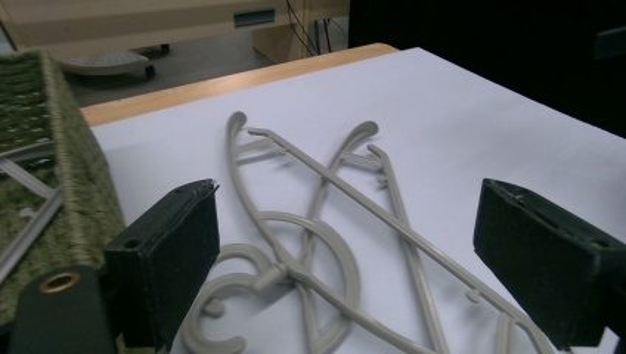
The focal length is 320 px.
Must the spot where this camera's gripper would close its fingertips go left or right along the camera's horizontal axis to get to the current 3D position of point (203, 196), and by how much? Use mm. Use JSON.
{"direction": "left", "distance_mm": 40}

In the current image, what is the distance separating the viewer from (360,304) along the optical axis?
0.251m

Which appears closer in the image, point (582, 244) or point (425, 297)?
point (582, 244)

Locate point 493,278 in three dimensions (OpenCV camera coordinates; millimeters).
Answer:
(156, 87, 275)

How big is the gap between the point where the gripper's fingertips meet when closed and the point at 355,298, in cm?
15.8

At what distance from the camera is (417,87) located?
0.537 meters

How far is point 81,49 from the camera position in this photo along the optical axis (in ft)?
3.871

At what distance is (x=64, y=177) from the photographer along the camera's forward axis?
0.552ft

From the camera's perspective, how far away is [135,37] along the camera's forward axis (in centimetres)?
125.8

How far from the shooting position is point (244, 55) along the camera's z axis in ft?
6.602

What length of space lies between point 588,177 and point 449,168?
16.8 cm

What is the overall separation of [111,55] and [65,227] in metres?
1.729

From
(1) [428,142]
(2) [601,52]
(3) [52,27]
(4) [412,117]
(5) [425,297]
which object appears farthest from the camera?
(3) [52,27]

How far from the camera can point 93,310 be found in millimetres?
52

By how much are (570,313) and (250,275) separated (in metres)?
0.225

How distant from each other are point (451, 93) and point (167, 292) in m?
0.553

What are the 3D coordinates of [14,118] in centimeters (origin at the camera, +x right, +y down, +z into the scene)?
(-28.1, -5.5, 29.9)

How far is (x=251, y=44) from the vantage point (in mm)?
2150

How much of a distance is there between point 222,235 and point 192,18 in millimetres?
1339

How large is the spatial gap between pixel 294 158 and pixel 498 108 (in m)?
0.346

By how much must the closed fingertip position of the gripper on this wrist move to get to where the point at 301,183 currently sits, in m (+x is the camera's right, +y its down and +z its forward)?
(-0.022, 0.000, 0.236)

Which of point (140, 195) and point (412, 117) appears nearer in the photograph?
point (140, 195)

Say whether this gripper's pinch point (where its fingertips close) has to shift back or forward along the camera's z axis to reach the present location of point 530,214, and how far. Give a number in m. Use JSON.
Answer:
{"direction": "back", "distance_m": 0.038}

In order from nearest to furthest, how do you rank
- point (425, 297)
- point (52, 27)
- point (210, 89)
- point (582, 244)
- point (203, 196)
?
point (582, 244) < point (203, 196) < point (425, 297) < point (210, 89) < point (52, 27)

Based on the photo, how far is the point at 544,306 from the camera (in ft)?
0.237

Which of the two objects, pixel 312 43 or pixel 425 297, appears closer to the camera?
pixel 425 297

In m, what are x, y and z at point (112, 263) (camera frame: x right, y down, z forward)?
(-0.040, 0.017, 0.063)
